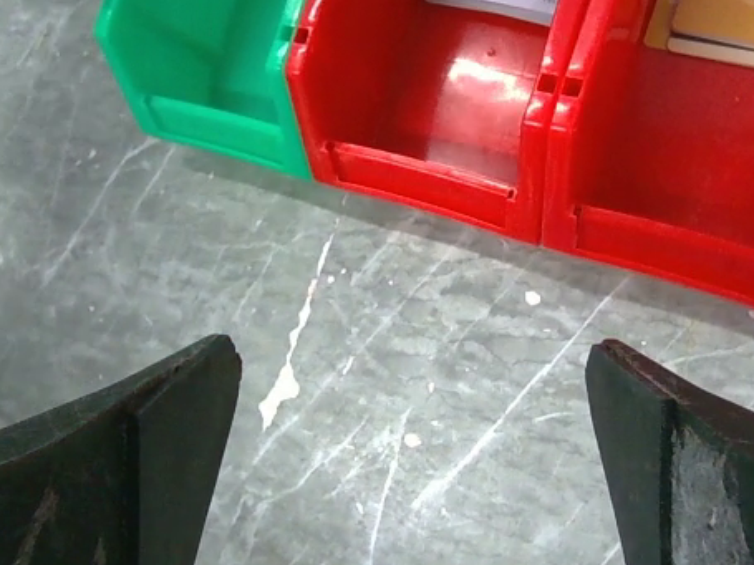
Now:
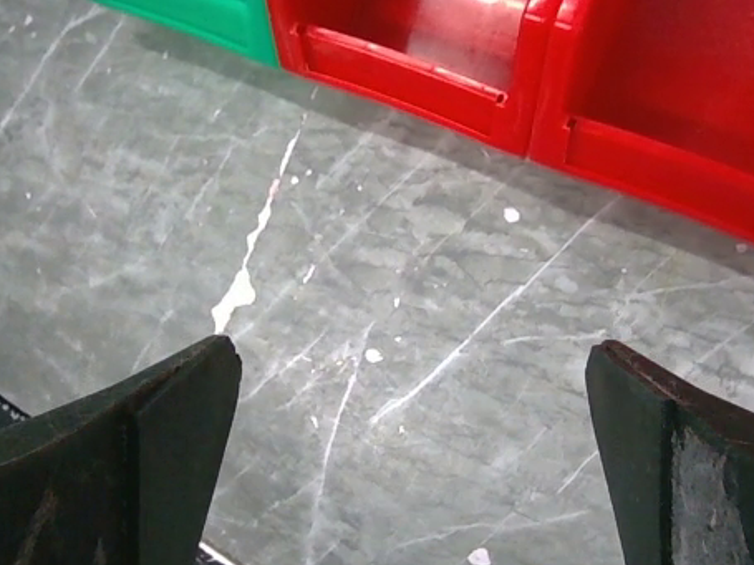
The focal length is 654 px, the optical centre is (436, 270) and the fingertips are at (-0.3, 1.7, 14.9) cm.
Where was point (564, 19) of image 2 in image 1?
[558, 122]
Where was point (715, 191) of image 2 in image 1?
[717, 263]
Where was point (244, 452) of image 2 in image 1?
[294, 541]
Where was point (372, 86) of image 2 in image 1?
[395, 191]
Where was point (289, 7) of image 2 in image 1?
[318, 127]
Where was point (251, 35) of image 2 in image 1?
[285, 153]
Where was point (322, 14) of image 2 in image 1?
[348, 131]
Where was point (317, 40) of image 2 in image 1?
[344, 154]
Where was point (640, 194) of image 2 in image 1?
[650, 271]
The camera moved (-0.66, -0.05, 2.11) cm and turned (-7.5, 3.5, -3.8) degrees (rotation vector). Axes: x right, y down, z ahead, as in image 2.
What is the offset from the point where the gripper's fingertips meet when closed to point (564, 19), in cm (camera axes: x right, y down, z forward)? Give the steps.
In image 1: (558, 122)
Lens distortion: small
Without the rotation = (558, 122) rotated by (7.5, -3.5, 3.8) degrees = (534, 38)
Disparity in x = 534 - 564 = -30 px
Pixels from centre = 534 - 436 = 98 px
Depth = (focal length × move right - pixels from centre × move ahead) / disparity = (654 × (-0.66) - 98 × 2.11) / (-30) = (-431.64 - 206.78) / (-30) = -638.42 / (-30) = 21.3 cm
Right of the camera = (x - centre x) × depth / focal length = (564 - 436) × 21.3 / 654 = 4.2 cm
Down from the camera = (y - centre y) × depth / focal length = (19 - 270) × 21.3 / 654 = -8.2 cm
Offset = (right, down, depth) - fingertips = (4.2, -8.2, 21.3) - (-0.3, 1.7, 14.9) = (4.5, -9.9, 6.4) cm
Would the fingertips close on that exact spot? no
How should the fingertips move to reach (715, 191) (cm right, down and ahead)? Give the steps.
In image 1: (717, 263)
Lens distortion: small
Without the rotation = (717, 263) rotated by (7.5, -3.5, 3.8) degrees = (676, 195)
Disparity in x = 676 - 715 = -39 px
Pixels from centre = 676 - 436 = 240 px
Depth = (focal length × move right - pixels from centre × move ahead) / disparity = (654 × (-0.66) - 240 × 2.11) / (-39) = (-431.64 - 506.4) / (-39) = -938.04 / (-39) = 24.1 cm
Right of the camera = (x - centre x) × depth / focal length = (715 - 436) × 24.1 / 654 = 10.3 cm
Down from the camera = (y - centre y) × depth / focal length = (191 - 270) × 24.1 / 654 = -2.9 cm
Offset = (right, down, depth) - fingertips = (10.3, -2.9, 24.1) - (-0.3, 1.7, 14.9) = (10.6, -4.6, 9.2) cm
Would the fingertips close on that exact spot? no
